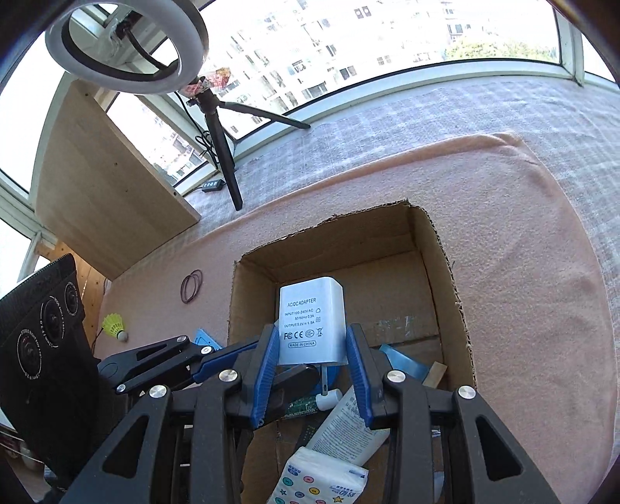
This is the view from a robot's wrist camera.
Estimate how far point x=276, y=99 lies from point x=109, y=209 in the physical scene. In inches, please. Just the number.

16.7

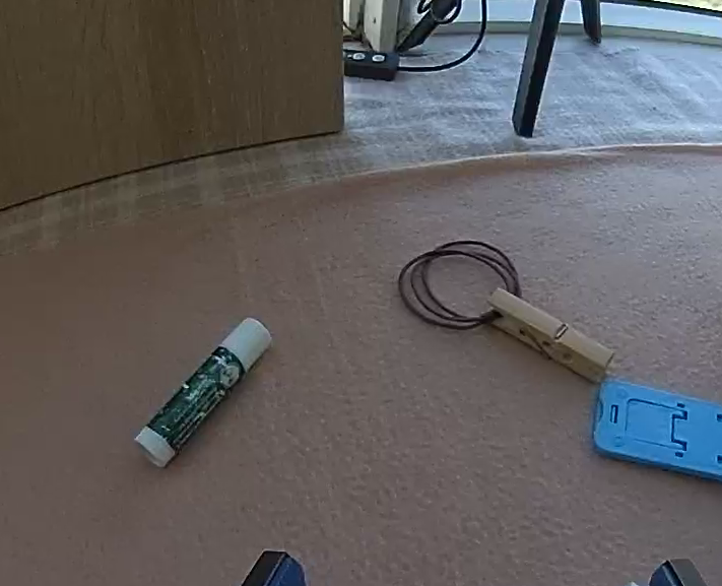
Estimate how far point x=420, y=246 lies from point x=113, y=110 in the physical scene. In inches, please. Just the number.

7.6

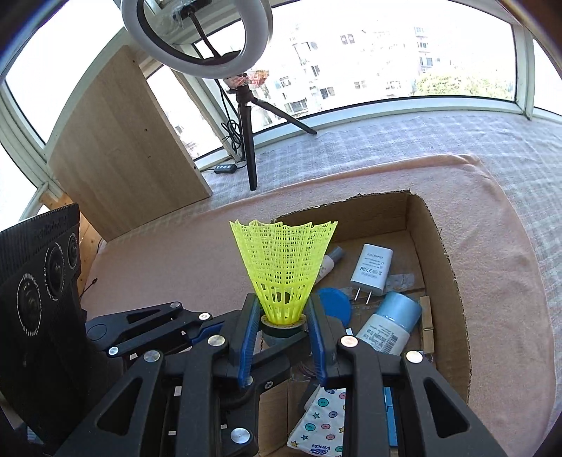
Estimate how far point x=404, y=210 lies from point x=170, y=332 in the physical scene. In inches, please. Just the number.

9.7

